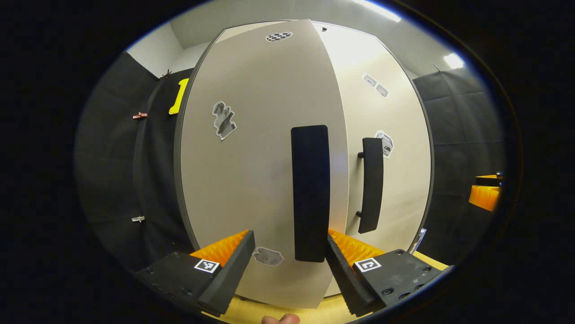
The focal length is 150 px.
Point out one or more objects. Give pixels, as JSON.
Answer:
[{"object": "small box", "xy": [417, 238]}]

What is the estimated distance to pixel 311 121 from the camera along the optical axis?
13.3cm

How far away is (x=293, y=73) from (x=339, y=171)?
0.135 meters

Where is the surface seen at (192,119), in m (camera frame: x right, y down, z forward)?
(-0.139, -0.075, 0.168)

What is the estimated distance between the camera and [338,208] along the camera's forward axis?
0.419 feet

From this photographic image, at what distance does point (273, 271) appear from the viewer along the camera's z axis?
0.479 ft

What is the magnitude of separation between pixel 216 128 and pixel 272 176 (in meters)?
0.098

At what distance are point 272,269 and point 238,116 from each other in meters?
0.229

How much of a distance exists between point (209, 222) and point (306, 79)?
240 millimetres

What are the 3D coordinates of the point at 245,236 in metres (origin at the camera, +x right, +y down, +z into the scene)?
(-0.041, 0.082, 0.123)

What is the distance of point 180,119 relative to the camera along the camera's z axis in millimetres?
177

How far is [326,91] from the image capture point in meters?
0.129

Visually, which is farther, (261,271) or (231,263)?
(261,271)

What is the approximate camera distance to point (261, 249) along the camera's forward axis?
148 millimetres

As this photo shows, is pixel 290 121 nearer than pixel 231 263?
No

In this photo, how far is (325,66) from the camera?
128 mm

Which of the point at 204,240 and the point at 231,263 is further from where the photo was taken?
the point at 204,240

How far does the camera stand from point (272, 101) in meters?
0.142
